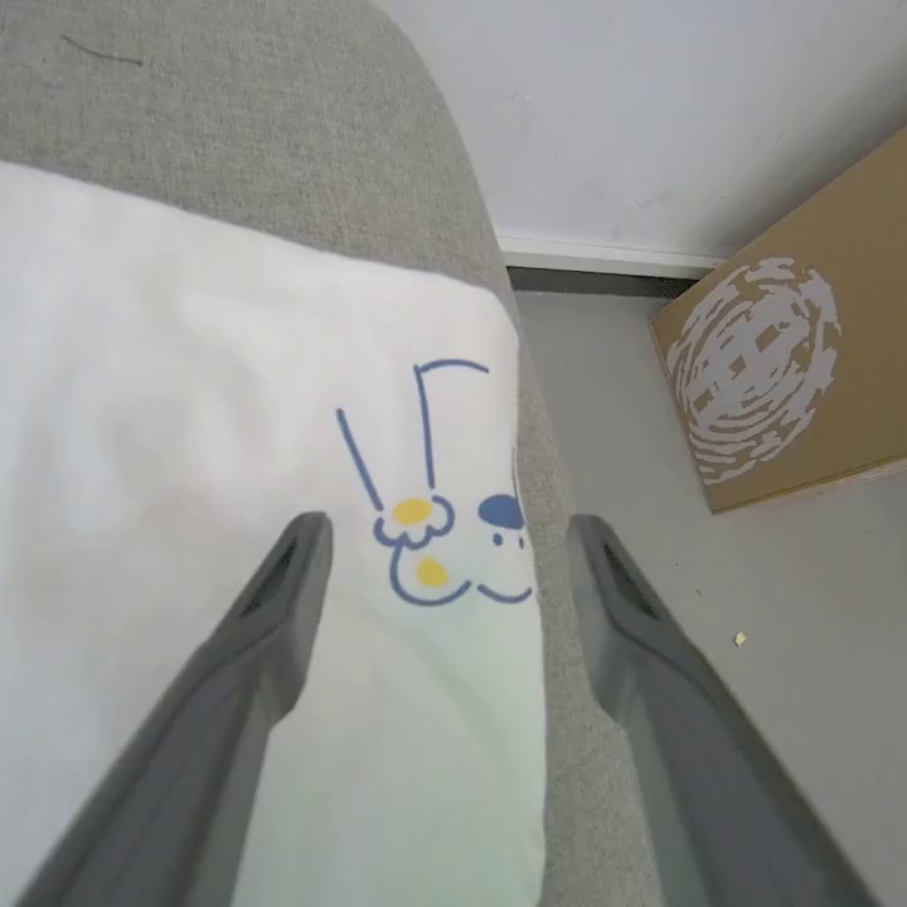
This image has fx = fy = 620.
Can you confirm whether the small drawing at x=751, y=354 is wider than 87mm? yes
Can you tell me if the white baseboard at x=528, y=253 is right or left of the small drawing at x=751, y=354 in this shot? left
